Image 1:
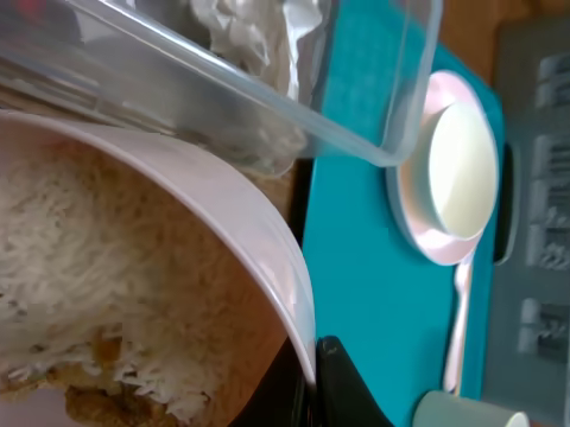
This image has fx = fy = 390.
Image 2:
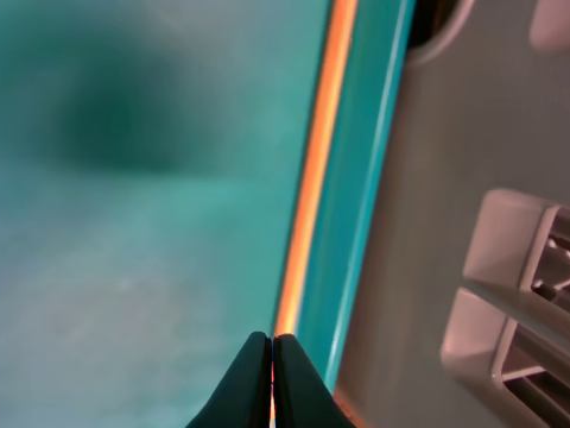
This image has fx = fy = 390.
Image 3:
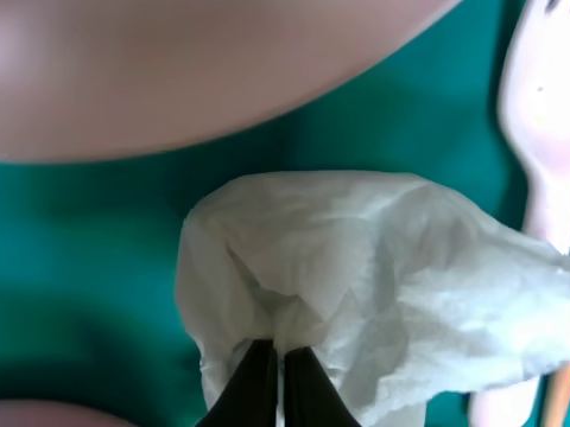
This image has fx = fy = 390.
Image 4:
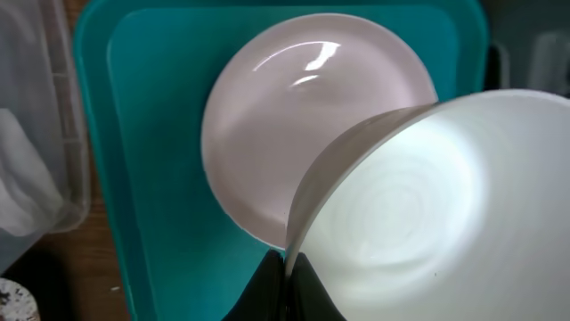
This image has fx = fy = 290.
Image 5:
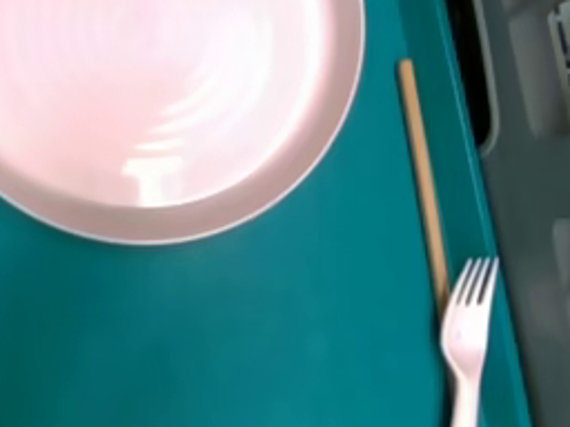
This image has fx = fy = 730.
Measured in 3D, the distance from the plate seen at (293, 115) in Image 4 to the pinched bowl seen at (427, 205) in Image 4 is 125 mm.
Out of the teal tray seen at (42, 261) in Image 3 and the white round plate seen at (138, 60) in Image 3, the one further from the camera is the teal tray.
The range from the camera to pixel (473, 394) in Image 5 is 334 mm.
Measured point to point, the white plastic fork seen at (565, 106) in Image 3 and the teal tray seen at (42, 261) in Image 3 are 126 mm apart.
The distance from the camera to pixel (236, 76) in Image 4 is 208 mm.
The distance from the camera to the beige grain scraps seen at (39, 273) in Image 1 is 121 mm.
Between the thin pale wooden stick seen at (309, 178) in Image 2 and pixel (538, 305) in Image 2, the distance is 82 mm.
